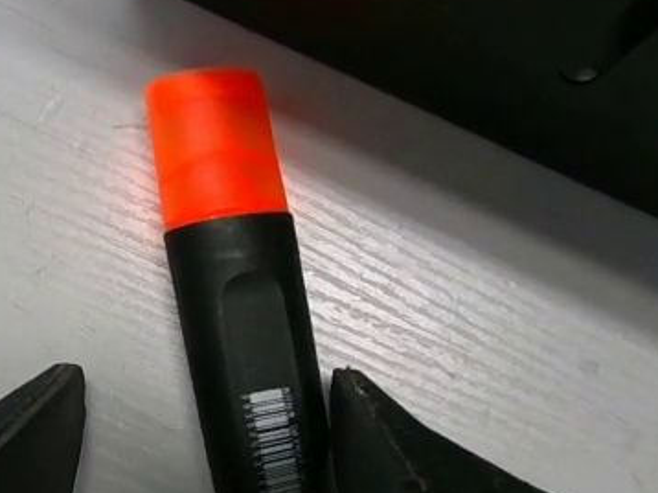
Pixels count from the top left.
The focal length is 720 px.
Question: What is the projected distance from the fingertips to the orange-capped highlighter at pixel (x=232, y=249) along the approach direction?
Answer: ~1.6 centimetres

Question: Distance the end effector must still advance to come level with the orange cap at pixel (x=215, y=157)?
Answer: ~3.1 centimetres

